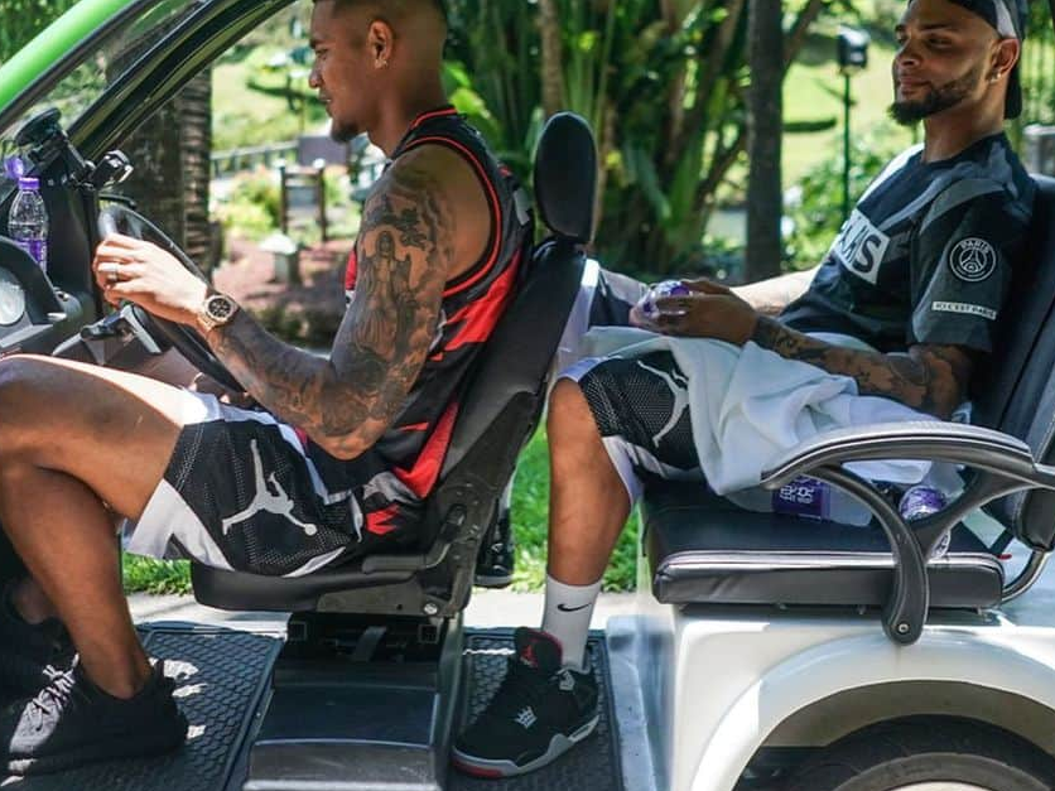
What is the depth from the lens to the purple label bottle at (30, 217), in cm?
333.8
